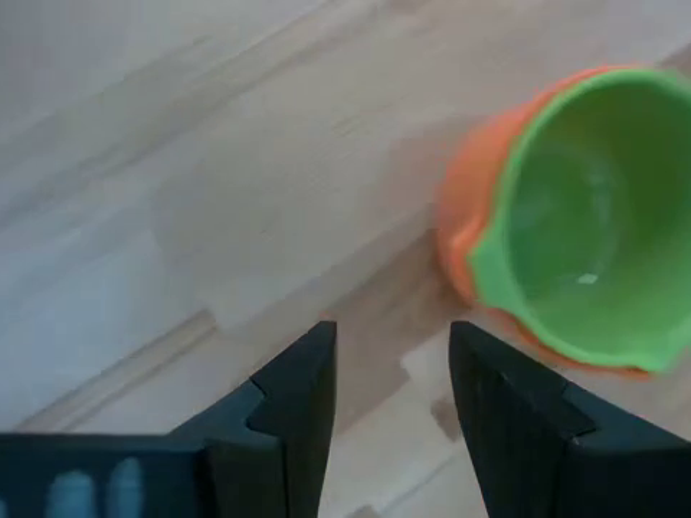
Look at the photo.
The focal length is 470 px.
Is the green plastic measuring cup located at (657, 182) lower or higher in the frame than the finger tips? higher
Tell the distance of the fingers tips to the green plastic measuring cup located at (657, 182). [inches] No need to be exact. 4
